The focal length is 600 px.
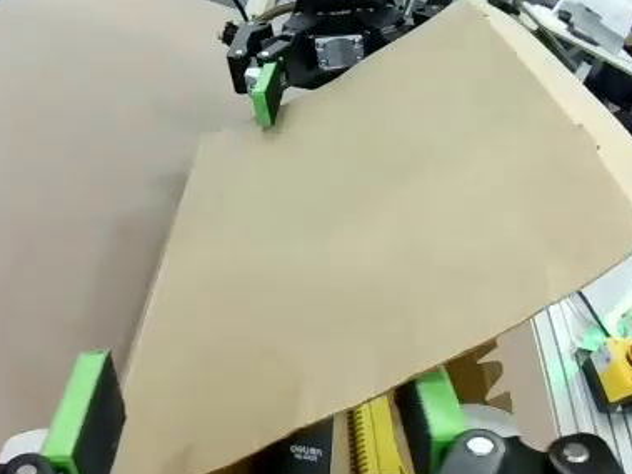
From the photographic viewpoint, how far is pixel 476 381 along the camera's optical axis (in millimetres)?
418

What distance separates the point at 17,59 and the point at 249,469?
0.427 metres

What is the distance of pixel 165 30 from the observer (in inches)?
25.70

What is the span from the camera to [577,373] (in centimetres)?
68.5

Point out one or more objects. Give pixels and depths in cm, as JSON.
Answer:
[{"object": "utility knife", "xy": [379, 458], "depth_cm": 32.6}]

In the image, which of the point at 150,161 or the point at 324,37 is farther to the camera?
the point at 150,161

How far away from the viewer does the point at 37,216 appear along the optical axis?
0.377 metres

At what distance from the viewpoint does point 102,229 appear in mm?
393

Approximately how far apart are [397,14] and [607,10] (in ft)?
6.706

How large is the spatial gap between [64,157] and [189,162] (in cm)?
10.4

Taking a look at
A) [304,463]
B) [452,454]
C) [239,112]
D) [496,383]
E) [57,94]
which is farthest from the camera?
[239,112]

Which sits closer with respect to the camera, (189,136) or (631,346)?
(189,136)

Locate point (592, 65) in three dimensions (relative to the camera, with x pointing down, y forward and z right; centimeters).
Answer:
(-65.7, 217.8, 112.0)

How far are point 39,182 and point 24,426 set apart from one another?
195 millimetres

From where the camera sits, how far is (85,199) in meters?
0.407

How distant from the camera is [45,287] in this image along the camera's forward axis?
13.34 inches

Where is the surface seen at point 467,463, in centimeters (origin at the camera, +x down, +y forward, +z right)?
(4.1, 10.4, 2.8)

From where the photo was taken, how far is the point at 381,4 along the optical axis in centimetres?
38.4
